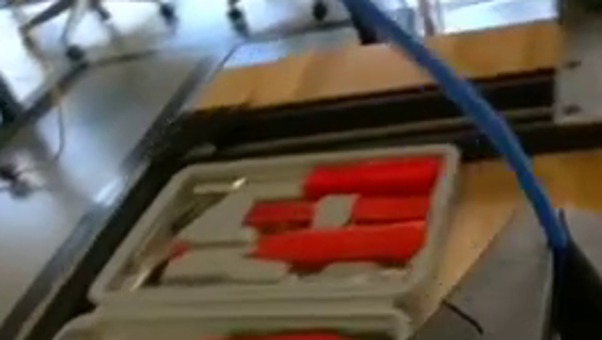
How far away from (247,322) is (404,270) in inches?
3.29

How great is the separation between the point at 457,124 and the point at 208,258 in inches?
6.87

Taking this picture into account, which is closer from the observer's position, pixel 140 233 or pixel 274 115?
pixel 140 233

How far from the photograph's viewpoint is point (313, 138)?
540 mm

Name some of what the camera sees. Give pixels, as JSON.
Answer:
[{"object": "cord", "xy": [534, 197]}]

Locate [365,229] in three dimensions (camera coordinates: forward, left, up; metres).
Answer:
(0.414, -0.037, -0.033)

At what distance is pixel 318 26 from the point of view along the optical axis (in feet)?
9.090

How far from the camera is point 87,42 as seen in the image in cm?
344.2

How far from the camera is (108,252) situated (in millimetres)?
496

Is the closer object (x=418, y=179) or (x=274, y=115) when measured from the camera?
(x=418, y=179)

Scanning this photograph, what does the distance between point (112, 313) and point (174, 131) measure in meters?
0.183

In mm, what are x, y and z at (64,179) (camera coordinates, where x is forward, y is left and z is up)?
(2480, 700, -21)

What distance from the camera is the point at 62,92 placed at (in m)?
3.064

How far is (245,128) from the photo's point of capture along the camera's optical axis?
559 millimetres

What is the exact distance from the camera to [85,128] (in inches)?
107.46

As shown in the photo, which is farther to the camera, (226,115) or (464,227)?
(226,115)

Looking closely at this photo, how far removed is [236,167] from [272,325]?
148mm

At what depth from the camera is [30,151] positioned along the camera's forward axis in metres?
2.717
